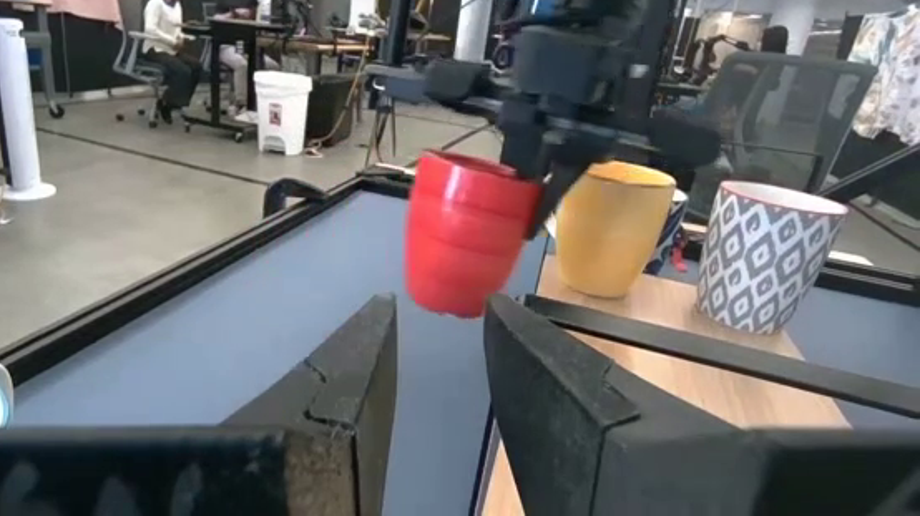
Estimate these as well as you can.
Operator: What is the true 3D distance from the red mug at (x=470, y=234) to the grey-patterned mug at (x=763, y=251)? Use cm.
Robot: Close to 22.9 centimetres.
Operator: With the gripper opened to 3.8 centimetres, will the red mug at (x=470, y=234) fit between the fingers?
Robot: No.
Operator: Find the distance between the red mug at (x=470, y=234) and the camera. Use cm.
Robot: I'd say 35.2 centimetres.
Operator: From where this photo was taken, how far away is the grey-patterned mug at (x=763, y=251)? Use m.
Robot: Roughly 0.396 metres.
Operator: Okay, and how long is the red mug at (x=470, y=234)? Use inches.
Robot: It's about 4.4 inches long.
